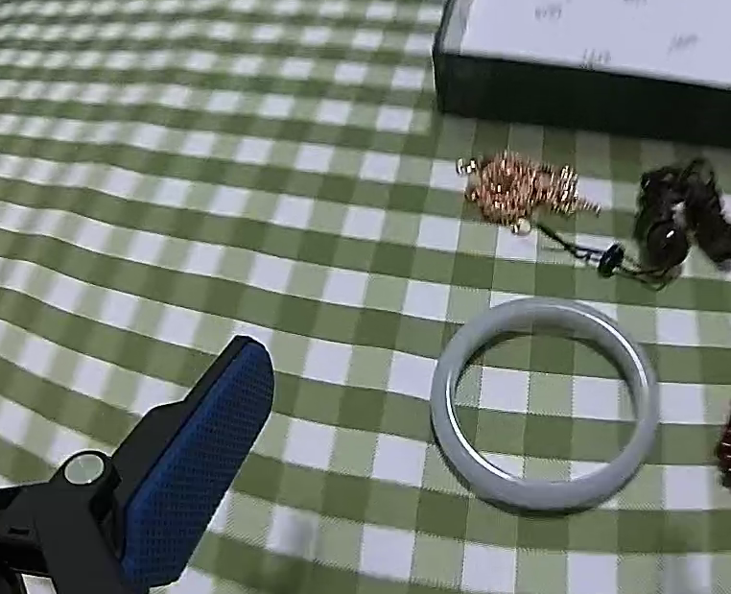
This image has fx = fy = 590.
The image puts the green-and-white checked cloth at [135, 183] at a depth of 250 millimeters.
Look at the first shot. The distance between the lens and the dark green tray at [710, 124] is 209 millimeters.
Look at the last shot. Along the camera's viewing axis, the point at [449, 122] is 246 millimeters out.
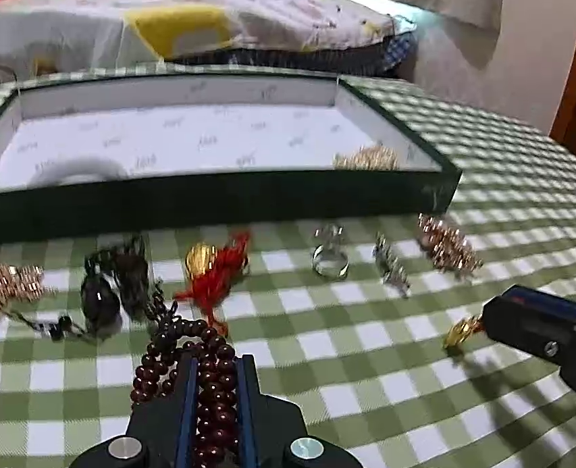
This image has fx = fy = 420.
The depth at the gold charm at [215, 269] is 190 millimeters.
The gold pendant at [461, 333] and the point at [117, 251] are 170 millimeters apart.
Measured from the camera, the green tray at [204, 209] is 227 millimeters away.
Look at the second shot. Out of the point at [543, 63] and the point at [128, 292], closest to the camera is the point at [128, 292].
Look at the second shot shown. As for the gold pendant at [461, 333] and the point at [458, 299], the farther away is the point at [458, 299].
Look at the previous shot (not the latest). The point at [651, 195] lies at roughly 202 millimeters from the camera.
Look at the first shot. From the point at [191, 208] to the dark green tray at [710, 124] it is 222 millimeters.
